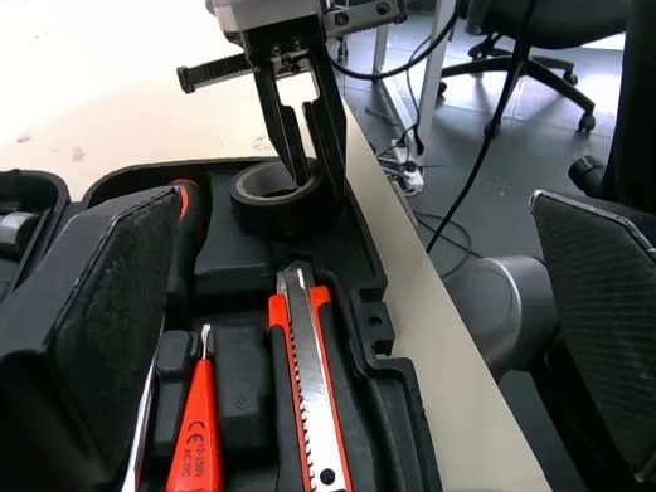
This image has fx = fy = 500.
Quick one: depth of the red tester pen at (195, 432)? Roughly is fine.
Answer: ~17 centimetres
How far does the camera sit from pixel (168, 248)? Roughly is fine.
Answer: ~9 centimetres
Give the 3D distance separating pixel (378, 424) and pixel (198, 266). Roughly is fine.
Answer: ~11 centimetres
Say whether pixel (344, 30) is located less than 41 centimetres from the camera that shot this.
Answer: Yes
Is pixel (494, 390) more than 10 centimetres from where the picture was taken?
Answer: Yes
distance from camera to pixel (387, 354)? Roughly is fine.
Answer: ~21 centimetres
